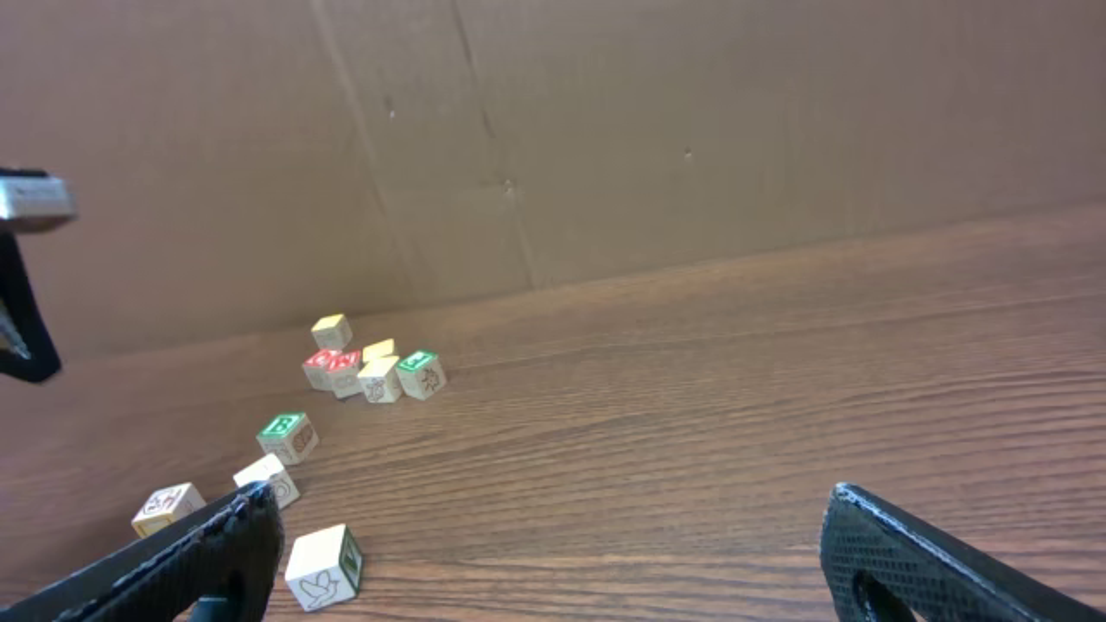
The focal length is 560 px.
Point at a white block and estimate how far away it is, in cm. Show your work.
Location: (329, 560)
Edges: (285, 580), (361, 556)
Span in the image = √((361 − 285)² + (580 − 556)²) = 80 px
Real span ≈ 4.3 cm
Depth = focal length × real span ÷ span in the image = 560 × 4.3 ÷ 80 = 30.1 cm
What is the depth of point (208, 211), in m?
0.684
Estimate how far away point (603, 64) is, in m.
0.528
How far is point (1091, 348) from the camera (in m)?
0.350
